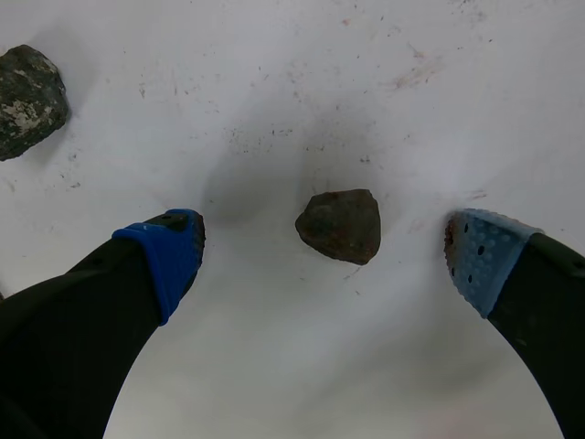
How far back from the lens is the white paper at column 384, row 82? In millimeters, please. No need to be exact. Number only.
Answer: 98
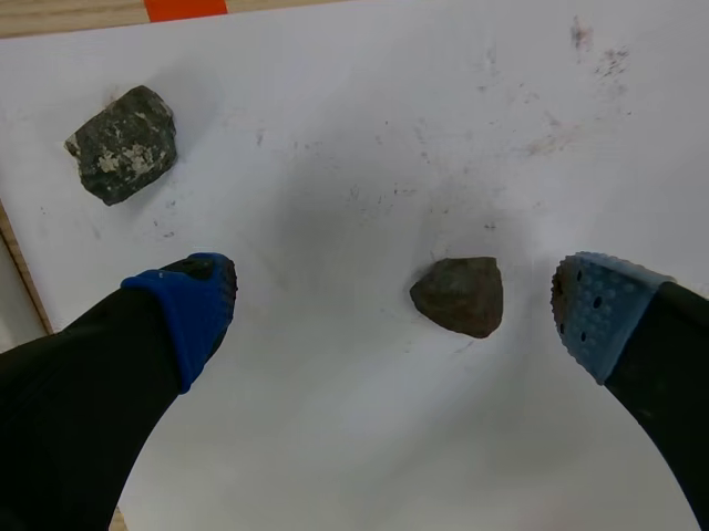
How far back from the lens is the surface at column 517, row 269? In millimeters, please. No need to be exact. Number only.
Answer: 128
